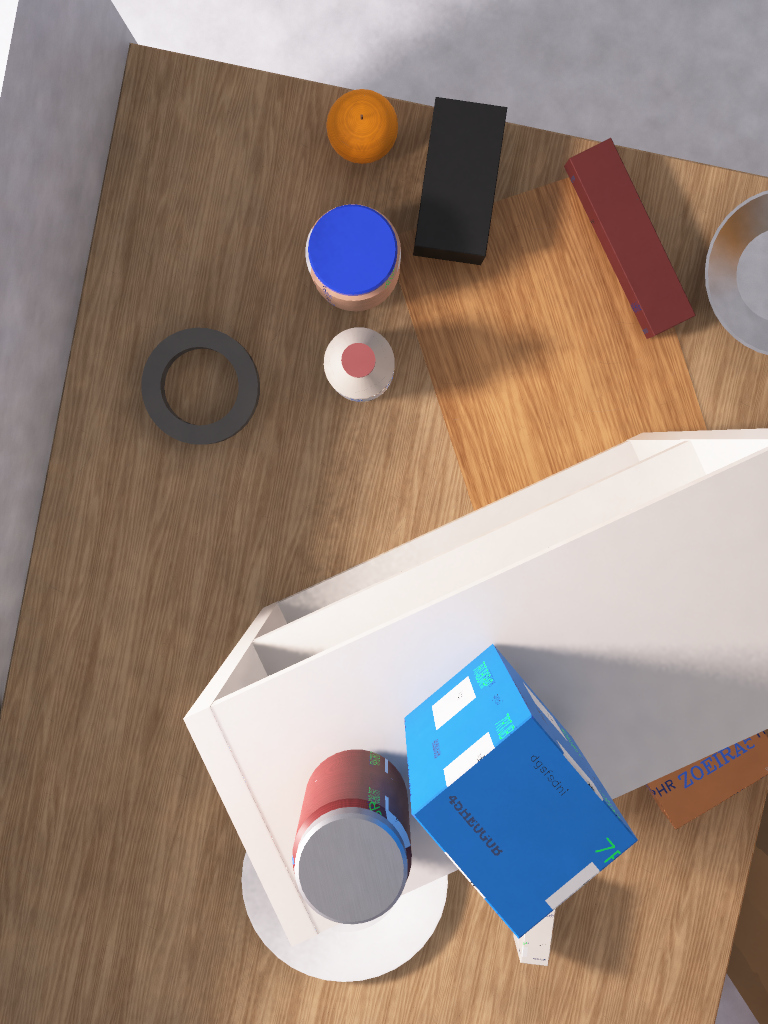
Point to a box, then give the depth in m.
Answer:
(629, 238), 1.241 m

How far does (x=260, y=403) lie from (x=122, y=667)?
0.298 m

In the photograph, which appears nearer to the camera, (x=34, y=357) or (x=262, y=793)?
(x=262, y=793)

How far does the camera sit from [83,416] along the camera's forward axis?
128.9cm

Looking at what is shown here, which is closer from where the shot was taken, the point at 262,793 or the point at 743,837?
the point at 262,793

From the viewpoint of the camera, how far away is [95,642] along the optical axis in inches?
51.21

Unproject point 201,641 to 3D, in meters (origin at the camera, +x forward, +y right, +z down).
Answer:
(1.301, -0.183, 0.130)

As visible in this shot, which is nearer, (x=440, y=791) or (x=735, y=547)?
(x=440, y=791)

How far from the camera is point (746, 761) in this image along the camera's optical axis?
124.2cm

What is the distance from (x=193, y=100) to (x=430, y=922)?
84.5 centimetres

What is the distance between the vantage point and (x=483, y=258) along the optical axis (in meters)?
1.232

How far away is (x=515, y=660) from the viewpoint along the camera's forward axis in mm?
778

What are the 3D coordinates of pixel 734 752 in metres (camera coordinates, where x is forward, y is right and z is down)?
(1.241, 0.335, 0.230)

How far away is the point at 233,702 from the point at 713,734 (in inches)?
11.36

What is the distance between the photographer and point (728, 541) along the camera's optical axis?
2.540ft

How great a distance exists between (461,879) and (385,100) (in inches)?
30.25

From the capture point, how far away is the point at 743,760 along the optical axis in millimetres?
1242

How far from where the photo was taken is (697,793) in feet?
4.080
